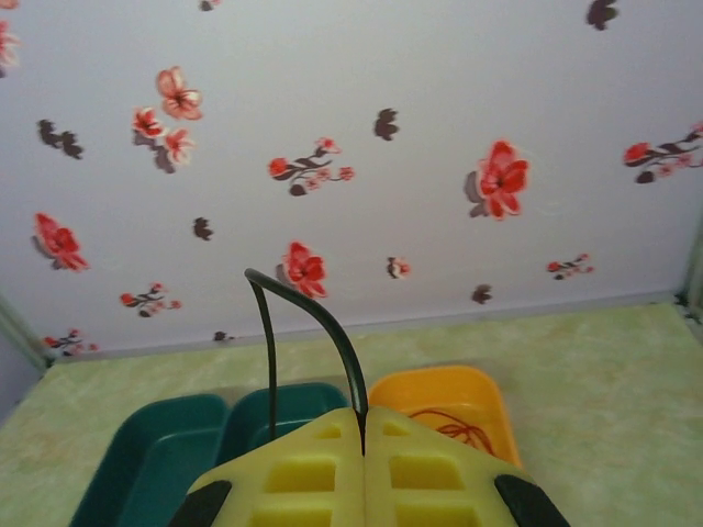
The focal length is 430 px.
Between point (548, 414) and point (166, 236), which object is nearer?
point (548, 414)

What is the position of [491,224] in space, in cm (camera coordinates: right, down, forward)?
(20.2, -5.9, 63.0)

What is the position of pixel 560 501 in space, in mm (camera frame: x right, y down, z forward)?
(219, 252, 450)

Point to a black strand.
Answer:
(270,351)

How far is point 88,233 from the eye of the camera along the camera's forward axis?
2.310 feet

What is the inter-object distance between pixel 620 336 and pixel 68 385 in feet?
3.047

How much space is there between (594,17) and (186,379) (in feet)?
2.531

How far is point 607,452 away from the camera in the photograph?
0.478 m

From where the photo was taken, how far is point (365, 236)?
66.2 centimetres

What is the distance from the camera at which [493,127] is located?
0.550 metres

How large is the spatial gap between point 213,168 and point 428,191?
31.2cm

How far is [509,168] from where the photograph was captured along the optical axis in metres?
0.579

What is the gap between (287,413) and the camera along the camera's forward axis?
0.590 m

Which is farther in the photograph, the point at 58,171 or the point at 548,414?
the point at 58,171

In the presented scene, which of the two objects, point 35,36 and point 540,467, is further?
point 35,36

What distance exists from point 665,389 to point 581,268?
8.00 inches

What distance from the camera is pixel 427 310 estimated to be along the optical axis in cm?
73.3

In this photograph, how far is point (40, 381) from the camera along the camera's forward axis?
81.4 cm
